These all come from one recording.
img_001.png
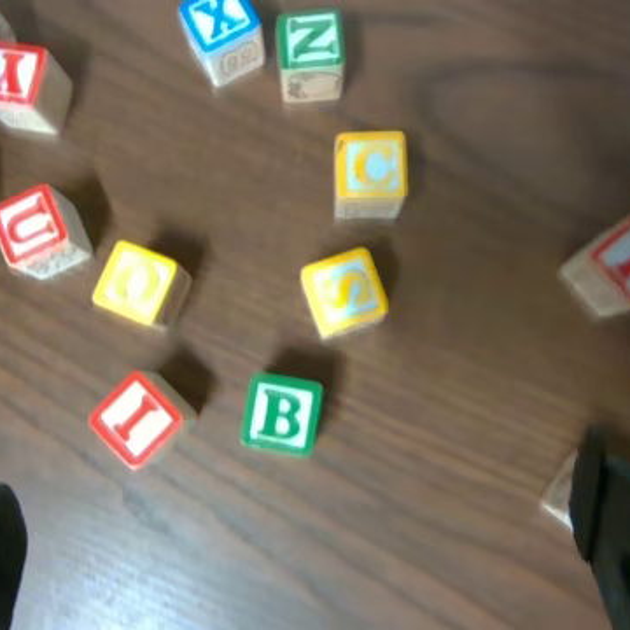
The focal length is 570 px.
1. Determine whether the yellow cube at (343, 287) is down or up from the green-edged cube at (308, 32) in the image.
down
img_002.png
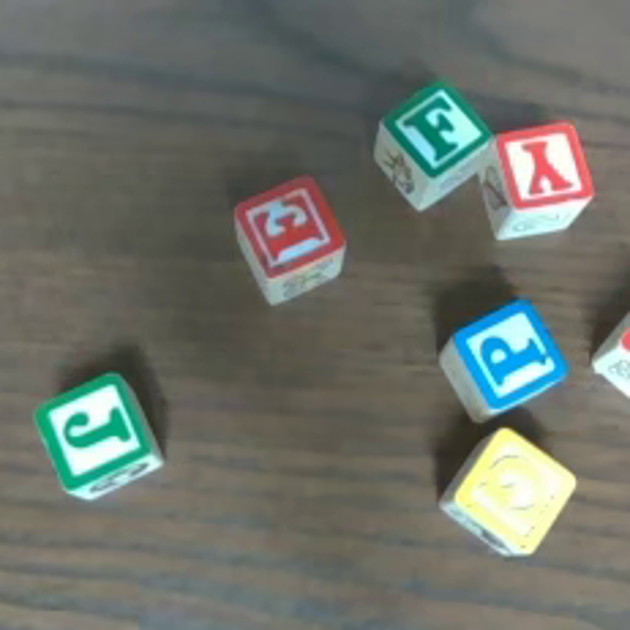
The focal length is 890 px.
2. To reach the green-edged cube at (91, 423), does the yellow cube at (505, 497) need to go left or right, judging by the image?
left
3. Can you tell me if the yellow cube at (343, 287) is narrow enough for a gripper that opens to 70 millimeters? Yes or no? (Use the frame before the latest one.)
yes
